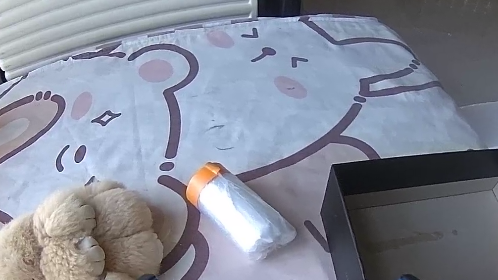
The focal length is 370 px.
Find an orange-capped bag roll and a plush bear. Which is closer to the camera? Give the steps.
Orange-capped bag roll: at (242, 213), depth ≈ 28.2 cm
Plush bear: at (76, 243), depth ≈ 23.7 cm
Depths: 23.7 < 28.2
Closer: plush bear
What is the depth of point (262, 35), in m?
0.484
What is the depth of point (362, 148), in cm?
37.4
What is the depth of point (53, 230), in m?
0.234
